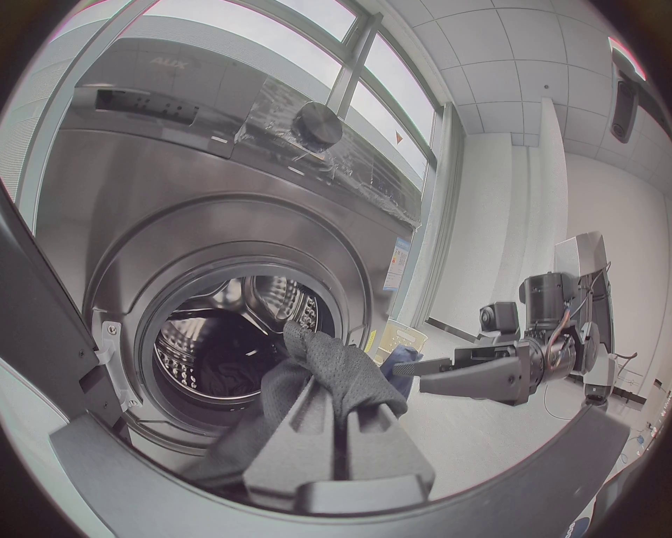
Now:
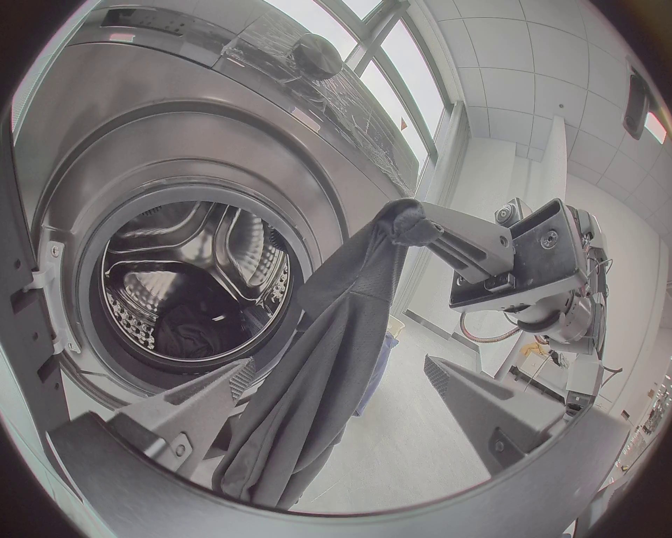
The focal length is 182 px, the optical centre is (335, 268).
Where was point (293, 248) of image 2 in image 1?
[322, 297]
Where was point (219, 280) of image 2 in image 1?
[249, 318]
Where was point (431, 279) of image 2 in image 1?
[447, 285]
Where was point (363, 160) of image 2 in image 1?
[372, 210]
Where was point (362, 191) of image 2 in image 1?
[374, 236]
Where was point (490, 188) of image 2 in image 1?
[493, 183]
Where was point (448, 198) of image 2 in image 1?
[453, 202]
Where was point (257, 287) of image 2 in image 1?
[285, 320]
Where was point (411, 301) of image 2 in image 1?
[432, 308]
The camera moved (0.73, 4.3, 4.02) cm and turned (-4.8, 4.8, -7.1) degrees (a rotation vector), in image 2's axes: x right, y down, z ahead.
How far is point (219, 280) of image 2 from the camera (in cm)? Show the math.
Same point in image 1: (249, 318)
Lens distortion: too large to triangulate
Depth by eye ≈ 44.9 cm
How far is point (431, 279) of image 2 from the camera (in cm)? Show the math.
Same point in image 1: (447, 285)
Lens distortion: too large to triangulate
Depth by eye ≈ 226.8 cm
